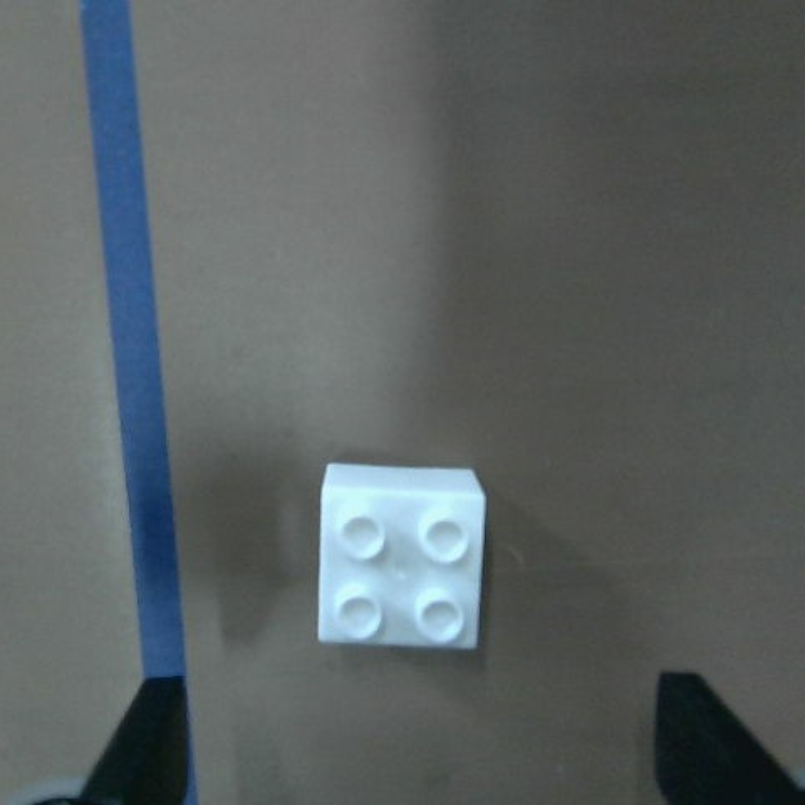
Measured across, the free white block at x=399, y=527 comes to 0.032 meters.
